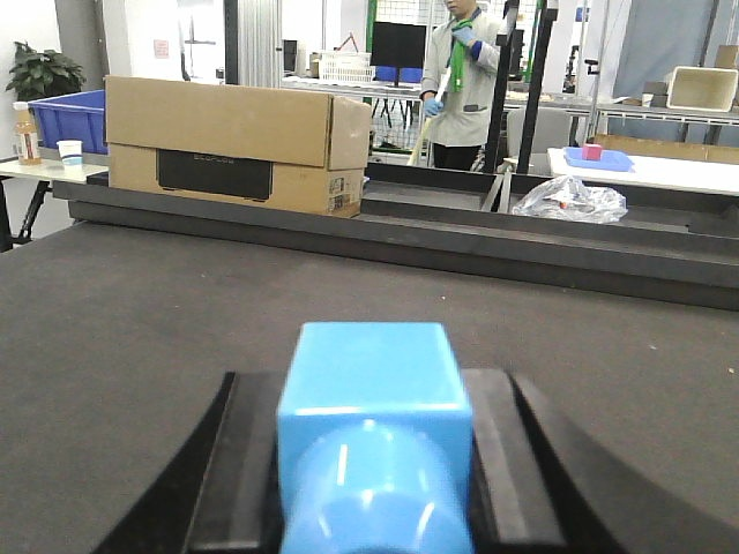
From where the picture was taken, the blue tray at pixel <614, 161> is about 211 centimetres away.
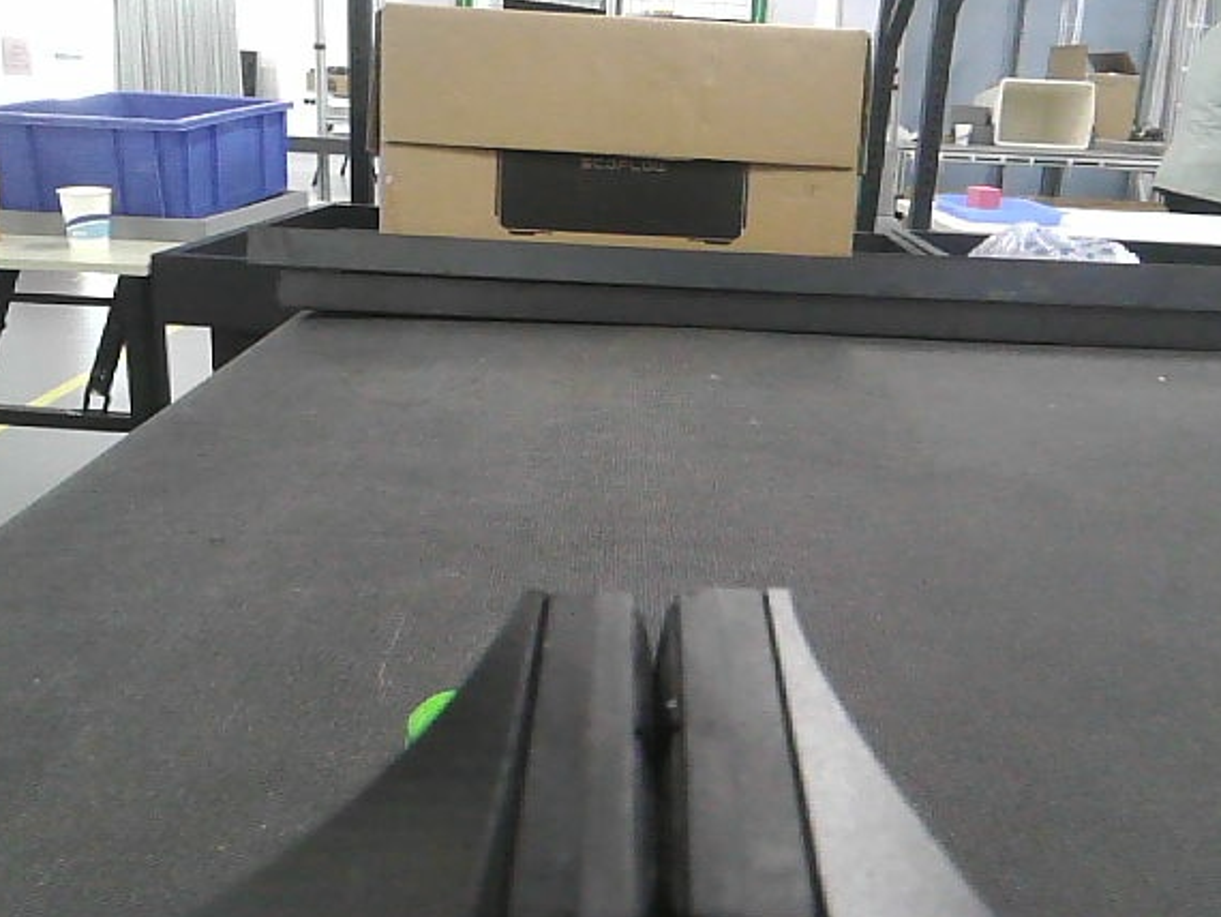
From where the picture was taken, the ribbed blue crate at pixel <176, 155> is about 151 centimetres away.
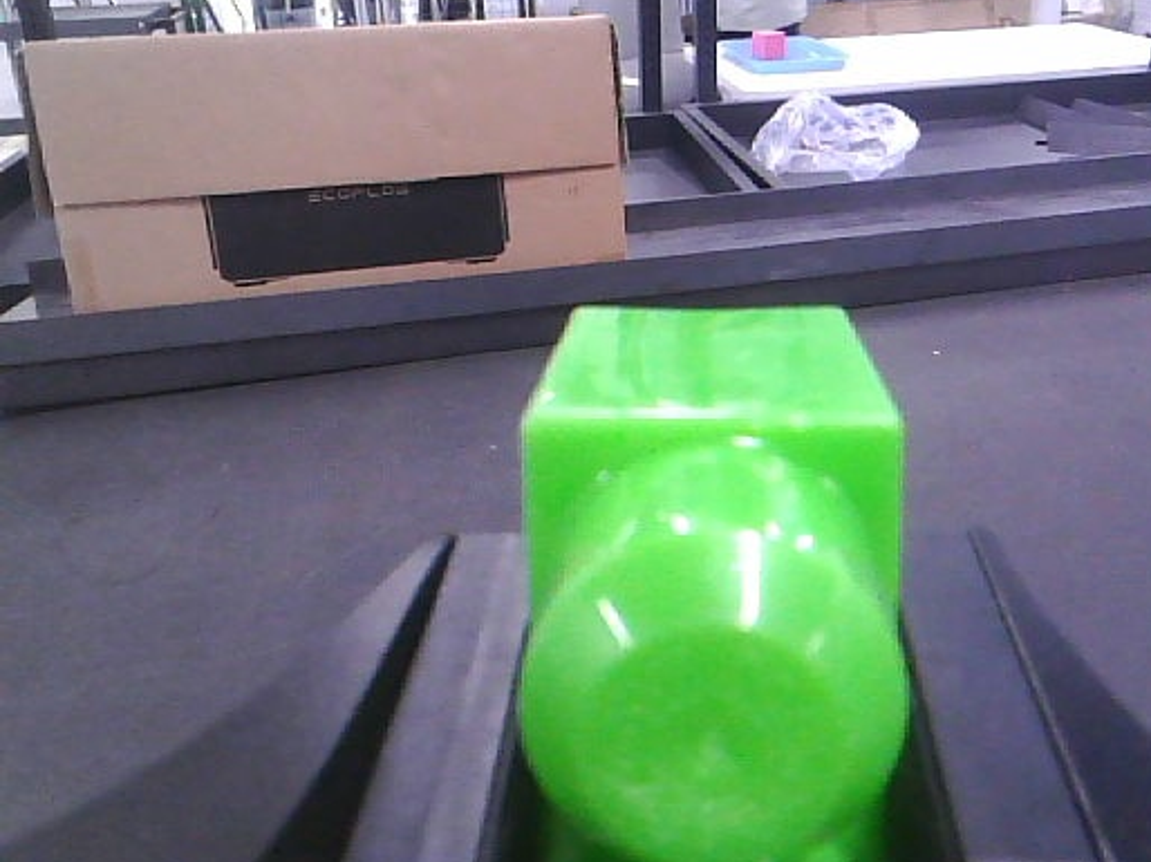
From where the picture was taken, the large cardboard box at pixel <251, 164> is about 89 centimetres away.
